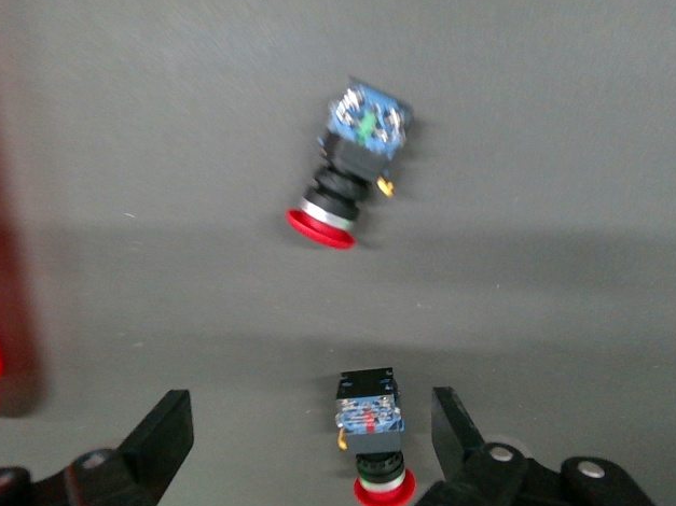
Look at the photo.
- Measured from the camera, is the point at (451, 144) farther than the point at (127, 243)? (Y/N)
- N
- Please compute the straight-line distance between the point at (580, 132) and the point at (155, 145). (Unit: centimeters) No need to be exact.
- 23 cm
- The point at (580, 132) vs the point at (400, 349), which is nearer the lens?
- the point at (580, 132)
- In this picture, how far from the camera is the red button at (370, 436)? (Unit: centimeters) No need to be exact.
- 24 cm
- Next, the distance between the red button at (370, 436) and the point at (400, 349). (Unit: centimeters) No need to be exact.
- 5 cm
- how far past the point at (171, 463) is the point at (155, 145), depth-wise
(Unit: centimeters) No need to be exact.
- 10 cm
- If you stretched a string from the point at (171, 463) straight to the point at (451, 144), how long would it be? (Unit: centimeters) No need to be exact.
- 19 cm
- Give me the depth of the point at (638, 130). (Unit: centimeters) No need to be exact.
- 21 cm
